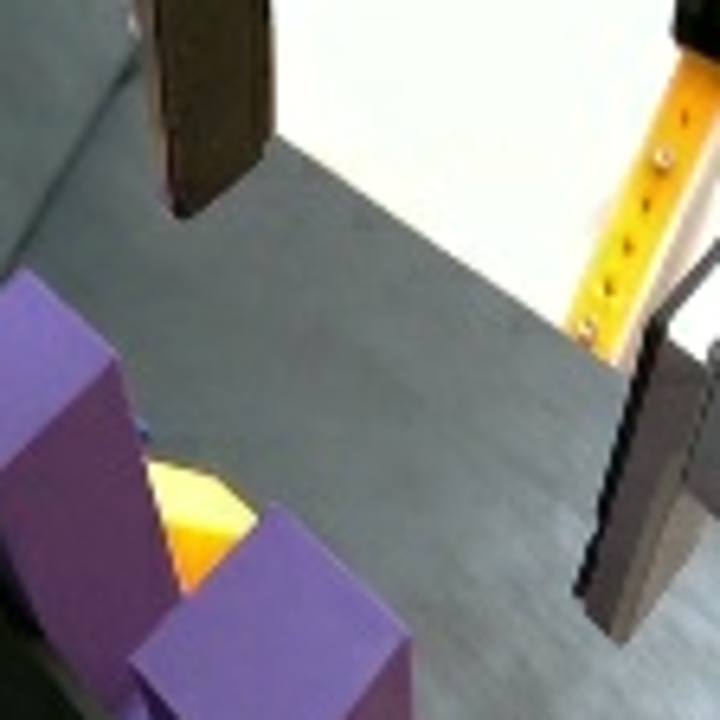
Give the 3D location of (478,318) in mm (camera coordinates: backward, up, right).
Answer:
(-535, 15, 62)

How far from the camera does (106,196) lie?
1.993 feet

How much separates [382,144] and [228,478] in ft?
0.917

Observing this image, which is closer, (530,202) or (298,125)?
(530,202)

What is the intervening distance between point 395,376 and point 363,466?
0.160 ft

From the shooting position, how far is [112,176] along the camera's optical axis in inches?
24.34

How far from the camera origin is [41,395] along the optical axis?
0.176 m

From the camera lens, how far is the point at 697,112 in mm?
569

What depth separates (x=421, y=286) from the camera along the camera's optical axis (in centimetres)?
55.1

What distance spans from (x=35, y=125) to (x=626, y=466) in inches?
21.49

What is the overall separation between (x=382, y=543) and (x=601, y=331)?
0.188 meters

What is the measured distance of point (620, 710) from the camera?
0.398 meters

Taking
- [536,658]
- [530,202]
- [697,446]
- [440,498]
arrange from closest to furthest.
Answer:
1. [697,446]
2. [536,658]
3. [440,498]
4. [530,202]

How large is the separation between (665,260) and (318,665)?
0.473m

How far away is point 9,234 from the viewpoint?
56.6cm

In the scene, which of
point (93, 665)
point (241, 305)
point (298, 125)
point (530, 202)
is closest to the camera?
point (93, 665)

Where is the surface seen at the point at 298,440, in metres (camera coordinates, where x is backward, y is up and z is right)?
(-0.490, -0.030, -0.030)

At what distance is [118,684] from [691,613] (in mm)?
288

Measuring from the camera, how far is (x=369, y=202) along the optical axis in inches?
23.38

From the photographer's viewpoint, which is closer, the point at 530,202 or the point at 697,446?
the point at 697,446

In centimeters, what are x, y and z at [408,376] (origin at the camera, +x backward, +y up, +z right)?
(-51.3, -0.7, 2.4)

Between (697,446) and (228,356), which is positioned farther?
(228,356)

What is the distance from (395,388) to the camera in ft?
1.667
